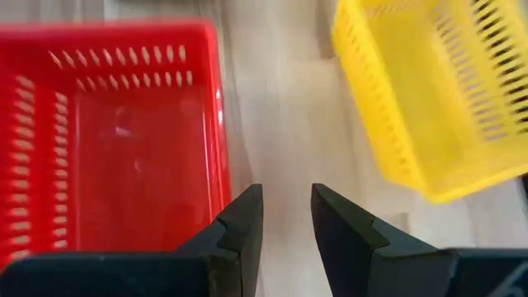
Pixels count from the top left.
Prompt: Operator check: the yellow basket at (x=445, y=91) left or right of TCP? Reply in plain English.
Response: Relative to the gripper, the yellow basket at (x=445, y=91) is on the right.

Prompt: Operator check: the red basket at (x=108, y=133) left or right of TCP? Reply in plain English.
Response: Relative to the gripper, the red basket at (x=108, y=133) is on the left.

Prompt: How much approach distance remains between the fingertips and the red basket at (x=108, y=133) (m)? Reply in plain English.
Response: Depth-wise, along the approach, the red basket at (x=108, y=133) lies in front of the fingers by 0.089 m.

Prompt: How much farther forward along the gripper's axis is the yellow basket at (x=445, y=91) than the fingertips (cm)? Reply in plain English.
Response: Looking down the gripper's axis, the fingertips are behind the yellow basket at (x=445, y=91) by 13.8 cm.

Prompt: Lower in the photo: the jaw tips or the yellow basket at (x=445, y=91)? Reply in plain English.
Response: The jaw tips are lower in the photo.

